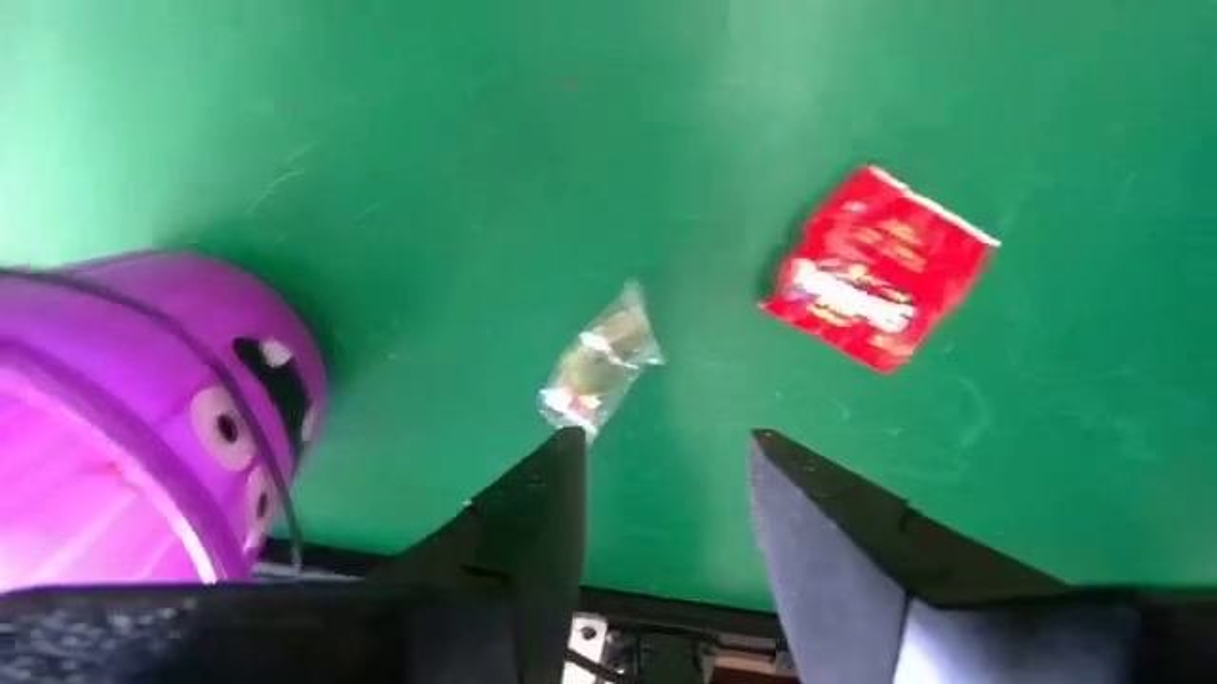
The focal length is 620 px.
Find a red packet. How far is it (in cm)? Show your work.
Position in the image: (879, 291)
Edges: (831, 344), (924, 199)
Size in the image = √((924 − 831)² + (344 − 199)²) = 172 px
True size ≈ 7.1 cm
Distance from the camera = focal length × true size ÷ size in the image = 620 × 7.1 ÷ 172 = 25.6 cm
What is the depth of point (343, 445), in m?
0.317
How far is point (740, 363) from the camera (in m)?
0.289
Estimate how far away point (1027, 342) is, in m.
0.279
